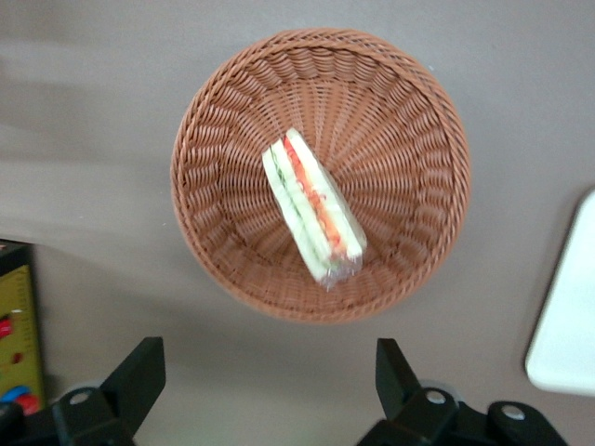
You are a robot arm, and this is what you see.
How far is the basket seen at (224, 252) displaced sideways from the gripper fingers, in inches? About 2.8 inches to the left.
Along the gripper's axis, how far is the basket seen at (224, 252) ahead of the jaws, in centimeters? 24.2 centimeters forward.
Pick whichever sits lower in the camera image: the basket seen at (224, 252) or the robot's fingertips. In the camera image, the robot's fingertips appear lower than the basket seen at (224, 252).
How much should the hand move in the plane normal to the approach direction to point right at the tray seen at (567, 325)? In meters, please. Move 0.340 meters to the right and 0.112 meters down.
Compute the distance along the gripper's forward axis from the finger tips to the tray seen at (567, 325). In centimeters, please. About 25.7 centimeters along the axis.
